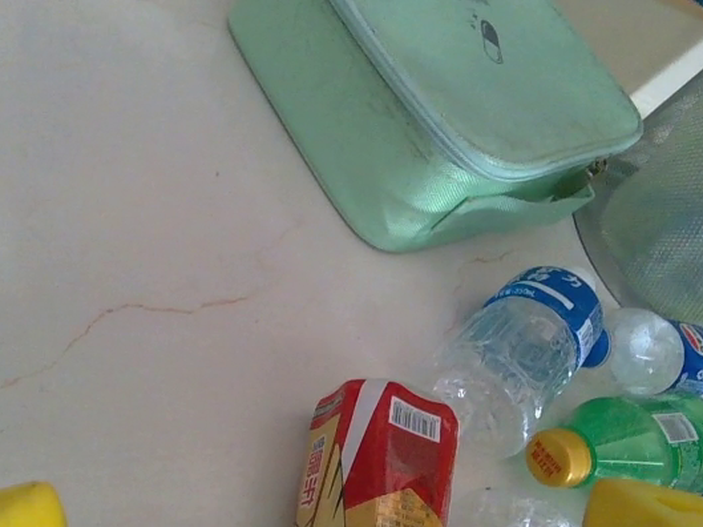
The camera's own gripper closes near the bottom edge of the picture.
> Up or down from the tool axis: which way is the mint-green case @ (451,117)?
up
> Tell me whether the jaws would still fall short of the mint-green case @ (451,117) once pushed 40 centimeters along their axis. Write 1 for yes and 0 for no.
0
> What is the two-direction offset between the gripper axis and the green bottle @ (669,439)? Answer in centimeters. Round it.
right: 19 centimeters, down: 11 centimeters
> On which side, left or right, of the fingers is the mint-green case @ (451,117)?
right
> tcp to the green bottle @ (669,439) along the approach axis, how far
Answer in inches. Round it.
6 inches
